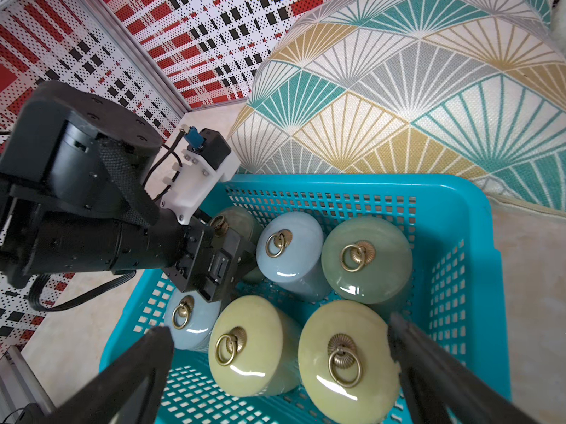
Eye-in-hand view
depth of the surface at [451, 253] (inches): 8.4
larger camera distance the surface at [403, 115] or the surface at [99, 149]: surface at [403, 115]
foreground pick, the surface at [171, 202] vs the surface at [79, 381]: surface at [171, 202]
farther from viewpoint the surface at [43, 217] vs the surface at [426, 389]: surface at [43, 217]
